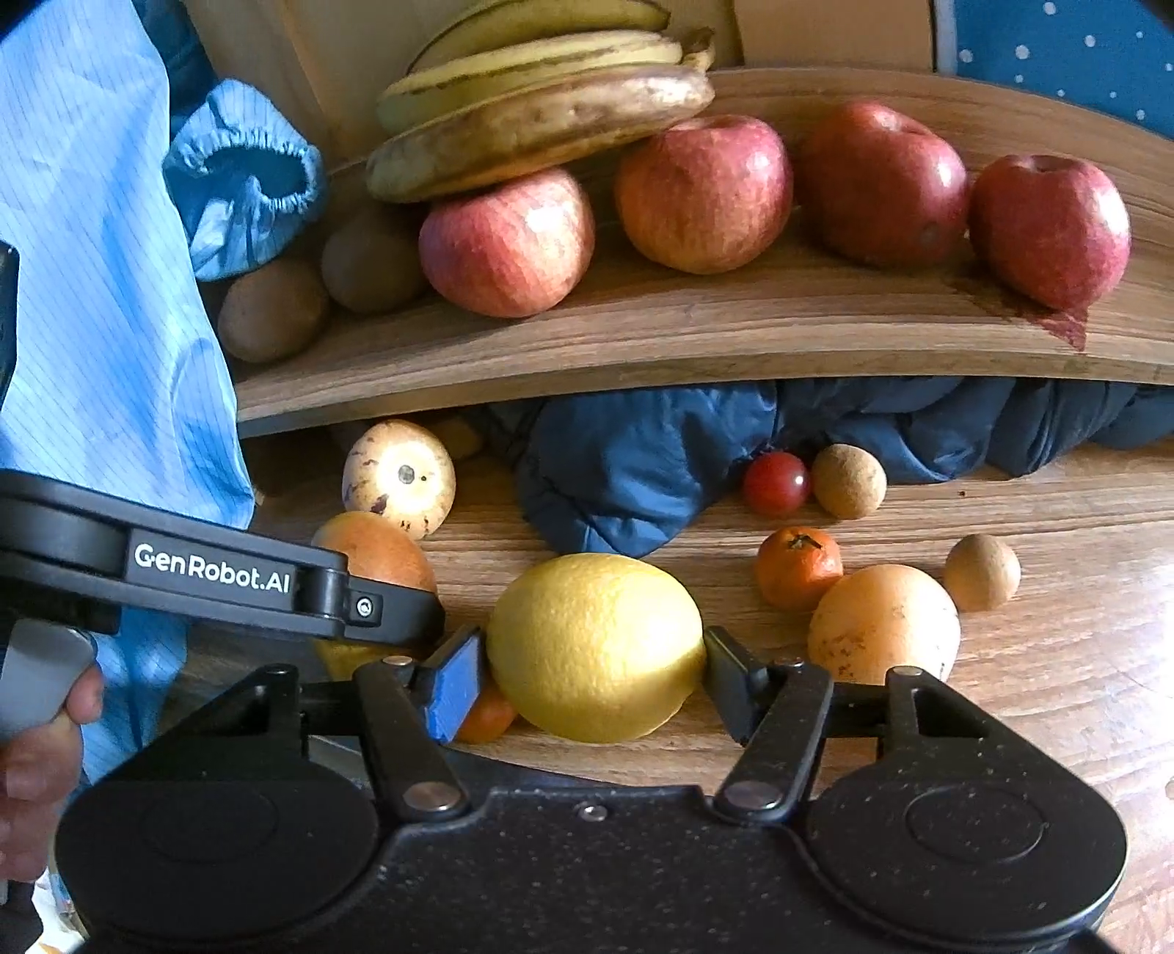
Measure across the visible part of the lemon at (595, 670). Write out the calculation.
Actual span ≈ 4.7 cm
Edges: (595, 553), (595, 742)
Span in pixels = 742 - 553 = 189 px
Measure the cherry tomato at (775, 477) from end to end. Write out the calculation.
Actual span ≈ 2.4 cm
Edges: (775, 451), (775, 516)
Span in pixels = 516 - 451 = 65 px
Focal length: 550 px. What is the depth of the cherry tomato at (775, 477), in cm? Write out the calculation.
Distance = focal length * actual span / span in pixels = 550 * 2.4 / 65 = 20.3 cm
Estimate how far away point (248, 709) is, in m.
0.07
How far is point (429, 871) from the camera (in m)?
0.04
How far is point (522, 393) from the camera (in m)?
0.19
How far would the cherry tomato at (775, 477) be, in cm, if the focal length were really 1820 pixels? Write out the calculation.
Distance = focal length * actual span / span in pixels = 1820 * 2.4 / 65 = 67.2 cm
